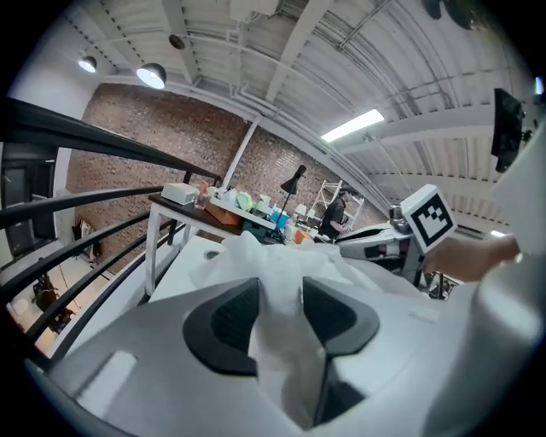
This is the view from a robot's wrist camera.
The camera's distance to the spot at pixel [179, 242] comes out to 126 cm.
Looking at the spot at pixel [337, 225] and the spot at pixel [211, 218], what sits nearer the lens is the spot at pixel [211, 218].
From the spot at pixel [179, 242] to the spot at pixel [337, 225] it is 198 cm.
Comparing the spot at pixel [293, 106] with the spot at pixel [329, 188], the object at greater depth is the spot at pixel [329, 188].
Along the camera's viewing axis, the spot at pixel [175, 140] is 210 cm out.
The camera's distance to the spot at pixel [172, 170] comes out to 223 cm.
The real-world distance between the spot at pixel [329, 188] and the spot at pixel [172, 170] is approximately 364 cm.
